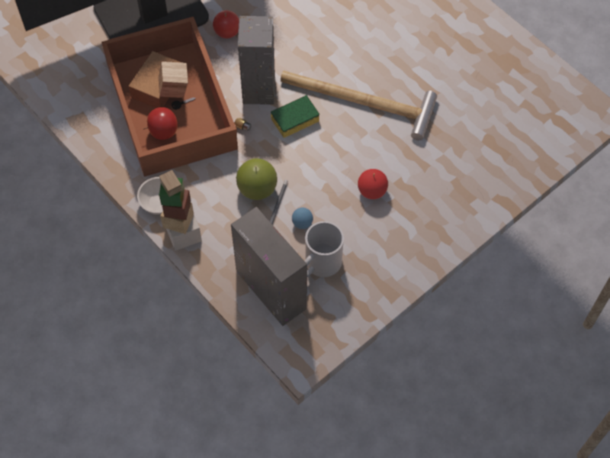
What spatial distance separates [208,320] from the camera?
120.43 inches

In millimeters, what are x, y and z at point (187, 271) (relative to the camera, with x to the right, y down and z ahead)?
(-227, 82, 2101)

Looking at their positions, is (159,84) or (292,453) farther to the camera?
(292,453)

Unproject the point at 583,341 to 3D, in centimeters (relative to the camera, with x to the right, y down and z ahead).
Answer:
(77.5, 31.3, 303.2)

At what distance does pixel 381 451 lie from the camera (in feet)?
9.453

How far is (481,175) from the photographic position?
220.5cm

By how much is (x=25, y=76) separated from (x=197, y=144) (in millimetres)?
438

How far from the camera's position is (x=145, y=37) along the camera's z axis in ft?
7.511

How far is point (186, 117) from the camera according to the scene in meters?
2.267

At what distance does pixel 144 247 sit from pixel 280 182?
106.6cm

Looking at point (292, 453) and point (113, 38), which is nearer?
point (113, 38)

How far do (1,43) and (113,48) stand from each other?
26.5 cm

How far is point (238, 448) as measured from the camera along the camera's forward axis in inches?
113.54

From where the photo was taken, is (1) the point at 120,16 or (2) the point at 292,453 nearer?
(1) the point at 120,16

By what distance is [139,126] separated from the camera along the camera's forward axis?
225.5 cm

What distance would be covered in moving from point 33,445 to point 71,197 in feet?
2.486

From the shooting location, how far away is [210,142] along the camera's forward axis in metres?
2.176
